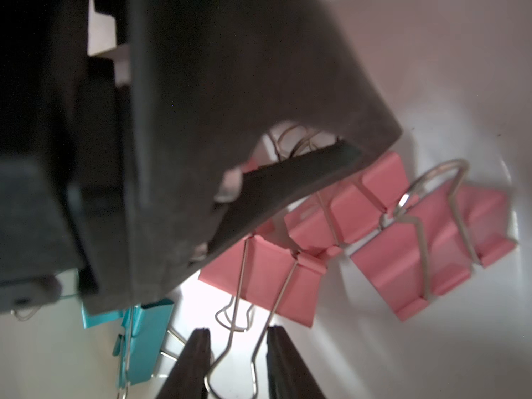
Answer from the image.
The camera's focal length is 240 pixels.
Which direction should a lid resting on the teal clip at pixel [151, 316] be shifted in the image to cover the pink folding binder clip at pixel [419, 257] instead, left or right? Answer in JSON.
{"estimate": "right"}
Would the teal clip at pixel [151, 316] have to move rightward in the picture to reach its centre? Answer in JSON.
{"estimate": "yes"}
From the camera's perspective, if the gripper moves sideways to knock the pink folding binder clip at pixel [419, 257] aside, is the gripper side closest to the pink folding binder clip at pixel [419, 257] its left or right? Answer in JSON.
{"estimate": "right"}
